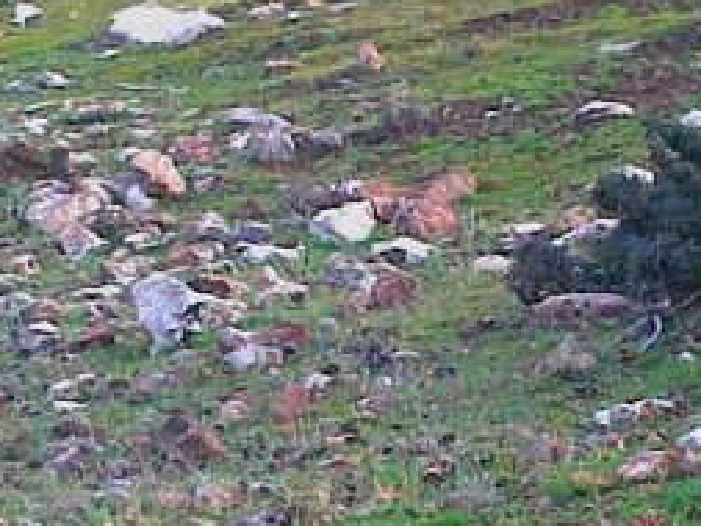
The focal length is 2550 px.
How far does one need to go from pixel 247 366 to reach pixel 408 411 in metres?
1.14

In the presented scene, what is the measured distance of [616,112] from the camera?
14.4 metres

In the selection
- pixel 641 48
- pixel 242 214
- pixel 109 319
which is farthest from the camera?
pixel 641 48

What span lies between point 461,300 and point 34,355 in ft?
5.87

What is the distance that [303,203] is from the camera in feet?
43.0

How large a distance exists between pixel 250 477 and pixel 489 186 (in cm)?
548

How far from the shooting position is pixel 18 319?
11149mm

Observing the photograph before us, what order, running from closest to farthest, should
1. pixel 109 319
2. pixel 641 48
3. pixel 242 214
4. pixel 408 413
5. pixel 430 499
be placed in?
pixel 430 499 < pixel 408 413 < pixel 109 319 < pixel 242 214 < pixel 641 48

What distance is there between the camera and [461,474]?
25.3 feet

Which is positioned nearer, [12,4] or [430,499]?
[430,499]

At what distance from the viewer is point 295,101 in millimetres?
16217

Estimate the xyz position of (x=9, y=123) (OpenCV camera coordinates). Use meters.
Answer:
(-2.18, -0.90, 16.32)

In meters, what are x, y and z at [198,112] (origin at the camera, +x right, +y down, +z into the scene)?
(-0.96, -0.95, 16.16)

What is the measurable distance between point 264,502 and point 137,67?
11.0 meters

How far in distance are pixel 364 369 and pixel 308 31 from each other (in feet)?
31.5

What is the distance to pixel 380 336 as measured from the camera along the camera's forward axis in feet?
33.2

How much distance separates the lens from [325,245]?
12.3 metres

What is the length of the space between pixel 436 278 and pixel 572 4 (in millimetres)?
7647

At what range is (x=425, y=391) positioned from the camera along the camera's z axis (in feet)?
29.7

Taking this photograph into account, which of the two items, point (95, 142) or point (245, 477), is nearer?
point (245, 477)

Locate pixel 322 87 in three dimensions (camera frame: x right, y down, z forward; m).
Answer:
(-0.18, -1.13, 16.57)

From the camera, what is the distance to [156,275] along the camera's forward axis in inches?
450

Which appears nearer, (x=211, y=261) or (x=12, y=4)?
(x=211, y=261)
